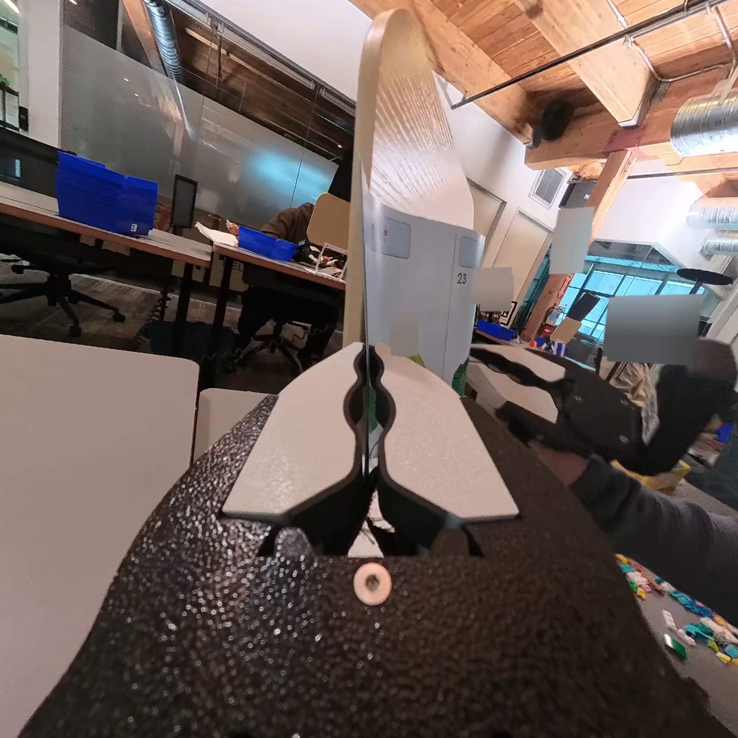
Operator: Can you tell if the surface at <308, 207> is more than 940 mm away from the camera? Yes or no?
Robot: yes
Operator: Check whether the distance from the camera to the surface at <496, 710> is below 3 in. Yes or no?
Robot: yes
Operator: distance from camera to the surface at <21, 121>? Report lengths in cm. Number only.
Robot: 235.5
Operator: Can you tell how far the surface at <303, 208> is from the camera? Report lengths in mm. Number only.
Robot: 2179
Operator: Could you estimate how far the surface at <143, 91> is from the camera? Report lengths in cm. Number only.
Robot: 259.4
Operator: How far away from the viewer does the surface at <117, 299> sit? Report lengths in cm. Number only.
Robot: 267.7
